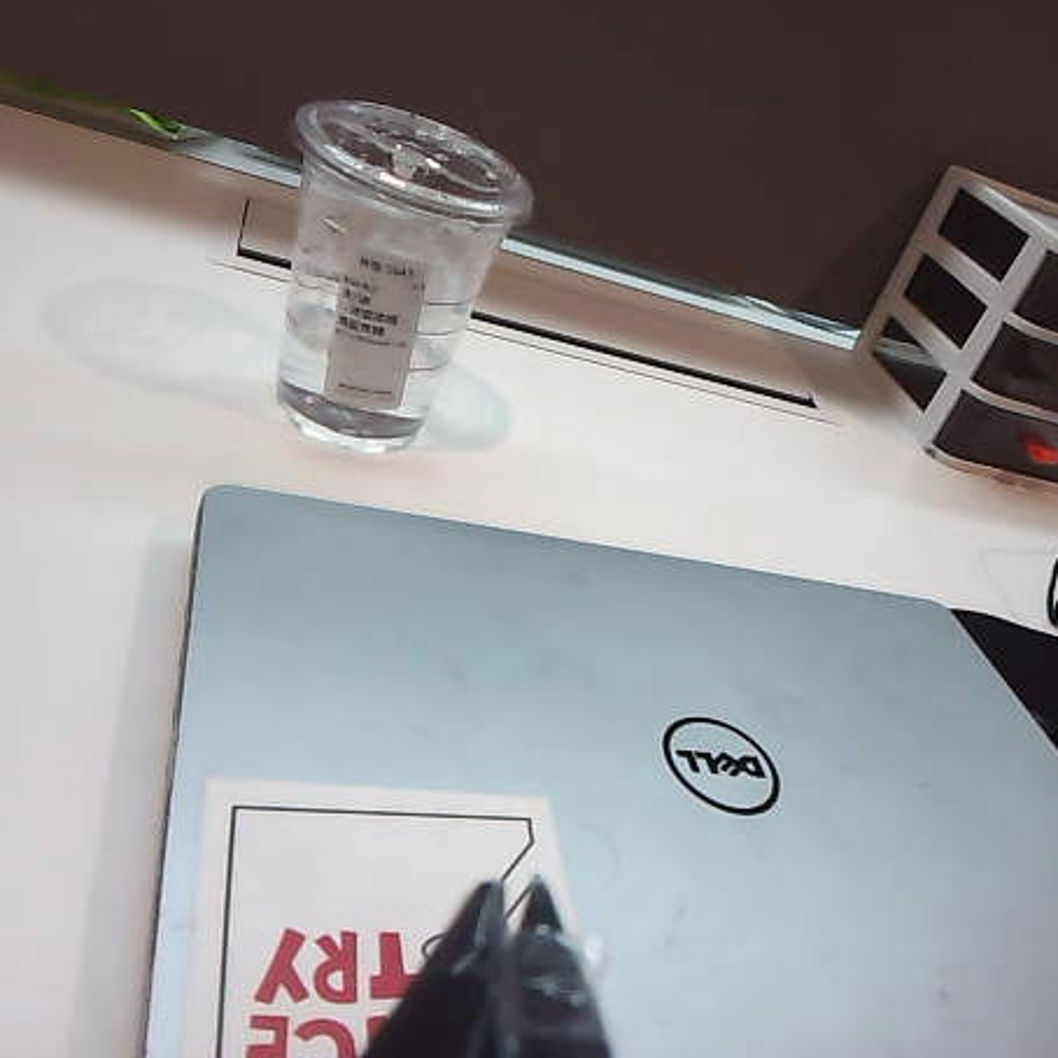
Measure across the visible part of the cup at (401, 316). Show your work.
True size ≈ 13.7 cm
Edges: (392, 448), (416, 116)
Size in the image = √((416 - 392)² + (448 - 116)²) = 333 px
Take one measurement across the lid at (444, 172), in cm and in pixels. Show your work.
True size ≈ 9.2 cm
Edges: (300, 111), (529, 209)
Size in the image = √((529 - 300)² + (209 - 111)²) = 249 px
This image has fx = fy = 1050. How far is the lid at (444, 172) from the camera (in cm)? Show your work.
Depth = focal length × true size / size in the image = 1050 × 9.2 / 249 = 38.8 cm
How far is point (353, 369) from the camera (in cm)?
42.4
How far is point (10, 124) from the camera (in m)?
0.591
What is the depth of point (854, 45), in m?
0.690
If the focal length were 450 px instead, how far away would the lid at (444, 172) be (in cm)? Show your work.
Depth = focal length × true size / size in the image = 450 × 9.2 / 249 = 16.6 cm
